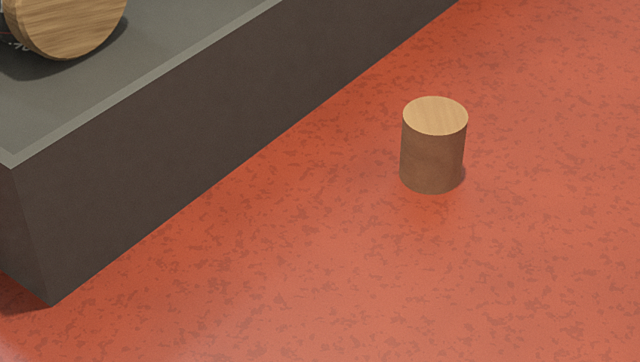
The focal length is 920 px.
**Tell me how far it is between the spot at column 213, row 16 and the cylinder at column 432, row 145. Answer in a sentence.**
They're about 0.193m apart.

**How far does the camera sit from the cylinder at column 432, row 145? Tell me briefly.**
Depth: 0.411m.

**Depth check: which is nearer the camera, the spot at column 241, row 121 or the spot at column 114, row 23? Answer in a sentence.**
Pretty sure it's the spot at column 241, row 121.

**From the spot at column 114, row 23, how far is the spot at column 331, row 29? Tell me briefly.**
Approximately 0.132m.

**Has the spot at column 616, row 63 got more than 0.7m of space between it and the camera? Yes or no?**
no

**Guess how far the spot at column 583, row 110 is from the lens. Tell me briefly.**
Estimated at 0.479m.

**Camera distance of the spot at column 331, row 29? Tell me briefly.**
0.461m, roughly.

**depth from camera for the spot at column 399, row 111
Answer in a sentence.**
Its depth is about 0.479m.

